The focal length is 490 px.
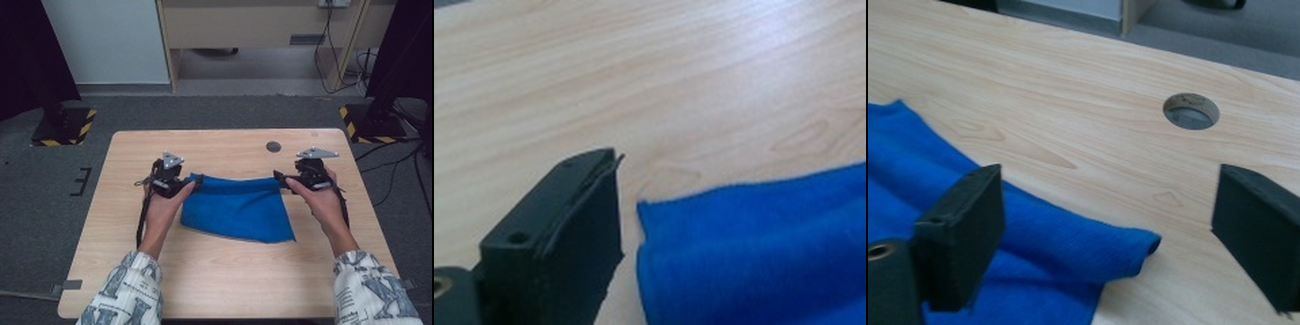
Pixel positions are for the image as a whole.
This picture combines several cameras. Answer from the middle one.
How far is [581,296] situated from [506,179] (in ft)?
0.554

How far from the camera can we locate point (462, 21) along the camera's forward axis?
317 millimetres

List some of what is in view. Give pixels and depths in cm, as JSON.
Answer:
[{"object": "blue cloth", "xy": [839, 263], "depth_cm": 17.6}]

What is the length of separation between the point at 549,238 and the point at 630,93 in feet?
0.663

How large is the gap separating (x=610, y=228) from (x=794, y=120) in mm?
178

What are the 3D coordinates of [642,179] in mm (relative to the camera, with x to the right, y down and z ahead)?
(-3, 8, 232)

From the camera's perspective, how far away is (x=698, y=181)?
228 millimetres

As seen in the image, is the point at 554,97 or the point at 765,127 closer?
the point at 765,127

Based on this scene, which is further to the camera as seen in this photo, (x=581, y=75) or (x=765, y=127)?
(x=581, y=75)

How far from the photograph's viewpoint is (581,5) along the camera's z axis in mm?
321

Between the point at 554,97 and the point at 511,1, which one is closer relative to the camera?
the point at 554,97

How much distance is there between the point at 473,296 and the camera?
0.220ft

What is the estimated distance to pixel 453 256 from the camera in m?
0.217

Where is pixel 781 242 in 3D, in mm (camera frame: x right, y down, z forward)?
(48, 29, 174)

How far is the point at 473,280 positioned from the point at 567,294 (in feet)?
0.042

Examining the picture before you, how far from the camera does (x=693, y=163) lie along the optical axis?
0.770ft

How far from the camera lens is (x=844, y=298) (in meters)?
0.182

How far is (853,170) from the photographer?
0.709 ft
